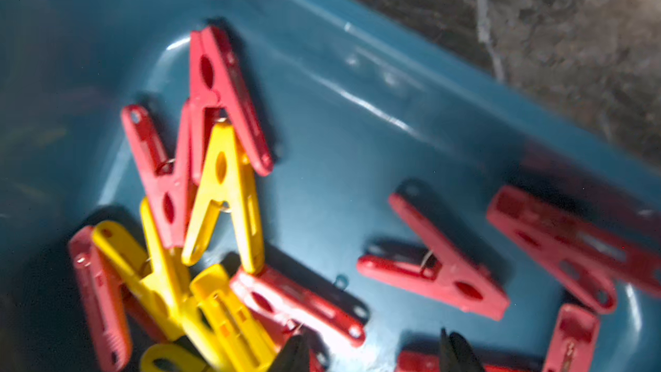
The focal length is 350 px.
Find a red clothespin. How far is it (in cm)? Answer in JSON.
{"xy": [585, 255], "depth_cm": 11.3}
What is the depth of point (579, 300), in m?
0.135
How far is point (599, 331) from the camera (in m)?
0.134
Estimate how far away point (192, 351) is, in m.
0.153
